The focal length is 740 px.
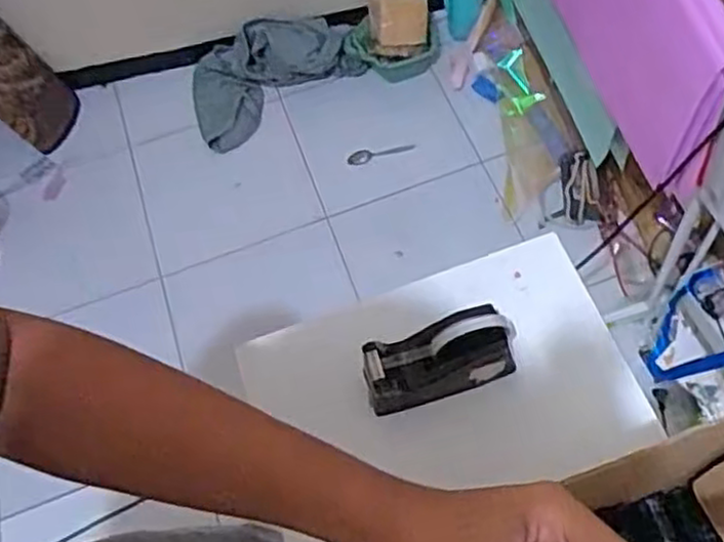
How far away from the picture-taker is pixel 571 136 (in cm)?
168.9

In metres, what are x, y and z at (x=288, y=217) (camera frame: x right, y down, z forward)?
(-0.165, -0.124, 1.709)

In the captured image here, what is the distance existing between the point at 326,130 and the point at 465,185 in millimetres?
355

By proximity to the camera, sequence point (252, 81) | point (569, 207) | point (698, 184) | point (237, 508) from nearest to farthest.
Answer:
point (237, 508)
point (698, 184)
point (569, 207)
point (252, 81)

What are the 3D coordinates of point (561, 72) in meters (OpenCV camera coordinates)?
(0.469, -0.469, 1.682)

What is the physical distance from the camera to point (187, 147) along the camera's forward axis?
1774 millimetres

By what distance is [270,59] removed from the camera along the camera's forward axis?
69.90 inches

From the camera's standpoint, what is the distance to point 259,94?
1789 millimetres

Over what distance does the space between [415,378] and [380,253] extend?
928mm

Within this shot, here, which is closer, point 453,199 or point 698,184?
point 698,184

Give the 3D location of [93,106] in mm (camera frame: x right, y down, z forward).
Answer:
(-636, -397, 1803)

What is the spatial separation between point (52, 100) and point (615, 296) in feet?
4.365

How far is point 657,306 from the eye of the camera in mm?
1468

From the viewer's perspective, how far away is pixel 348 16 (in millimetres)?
1854

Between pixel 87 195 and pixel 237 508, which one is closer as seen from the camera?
pixel 237 508

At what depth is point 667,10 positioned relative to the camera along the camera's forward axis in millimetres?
1408

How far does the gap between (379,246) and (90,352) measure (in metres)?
1.240

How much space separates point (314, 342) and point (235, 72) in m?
1.120

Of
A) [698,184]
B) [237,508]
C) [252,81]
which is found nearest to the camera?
[237,508]

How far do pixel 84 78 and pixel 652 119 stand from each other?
1.355 m

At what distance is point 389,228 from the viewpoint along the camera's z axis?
1684mm

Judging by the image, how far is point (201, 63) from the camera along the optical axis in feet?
5.900

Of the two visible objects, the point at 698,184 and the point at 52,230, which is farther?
the point at 52,230
